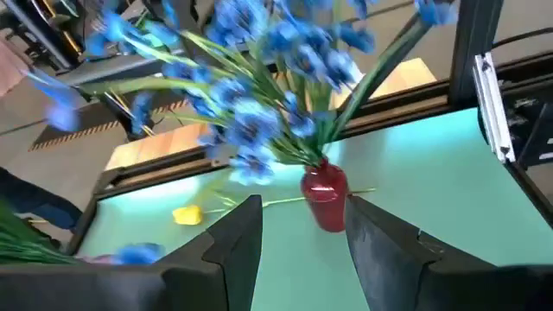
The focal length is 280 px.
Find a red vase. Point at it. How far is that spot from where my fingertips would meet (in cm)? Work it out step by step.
Where the fingertips would meet: at (304, 207), depth ≈ 11.0 cm
Red vase: at (324, 198), depth ≈ 33.2 cm
Ahead = object depth − fingertip depth = 33.2 − 11.0 = 22.2 cm
Right of the fingertips ≈ 4.4 cm
Down from the fingertips ≈ 2.8 cm
Total distance = √(ahead² + right² + down²) = √(22.2² + 4.4² + 2.8²) = 22.8 cm
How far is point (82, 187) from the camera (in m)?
2.117
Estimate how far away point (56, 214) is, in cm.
147.0
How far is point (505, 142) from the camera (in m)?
0.373
